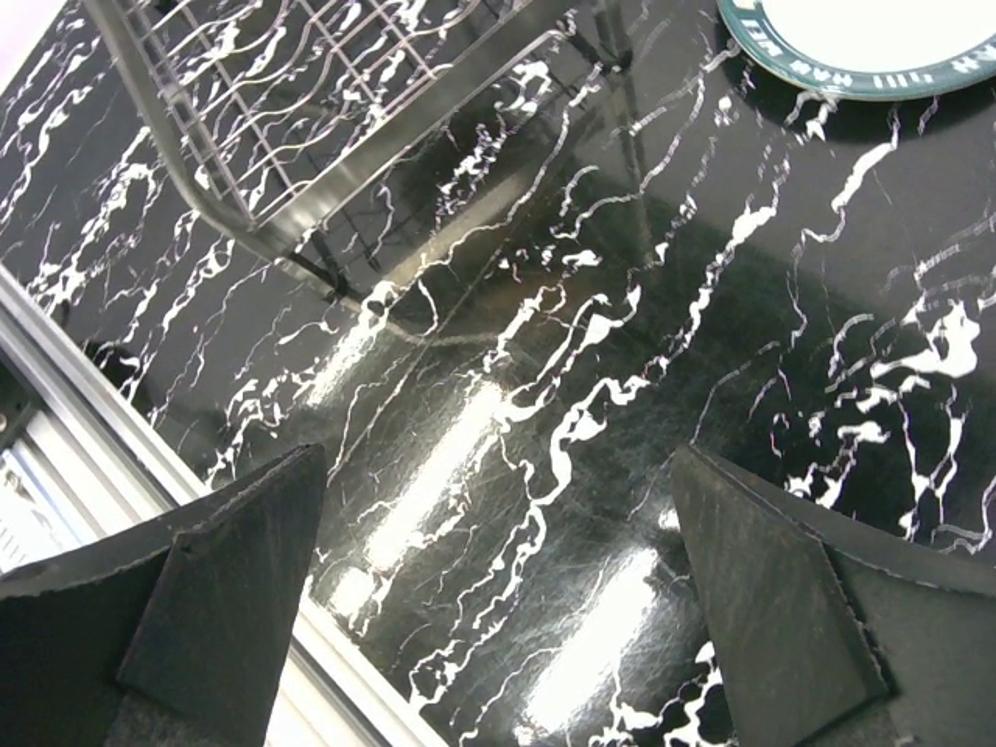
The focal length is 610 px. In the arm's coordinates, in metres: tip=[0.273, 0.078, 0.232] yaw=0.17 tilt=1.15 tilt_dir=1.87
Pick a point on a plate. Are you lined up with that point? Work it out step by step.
Plate: pixel (873, 50)
Where the gripper would land if lowered straight down: (611, 505)
Error right in the image: about 0.171 m
Error up in the image: about 0.258 m
Image right, in the arm's axes = (cos(yaw), sin(yaw)) = (cos(0.17), sin(0.17)) = (0.986, 0.169)
Image up, in the arm's axes = (-sin(yaw), cos(yaw)) = (-0.169, 0.986)
Move = error right * image right + error up * image up = 0.171 * (0.986, 0.169) + 0.258 * (-0.169, 0.986) = (0.125, 0.283) m
Target = tip + move = (0.273, 0.078) + (0.125, 0.283) = (0.398, 0.361) m
Distance to move = sqrt(0.125^2 + 0.283^2) = 0.309 m
Lined up (within 0.02 m)? 0.309 >= 0.02, so no
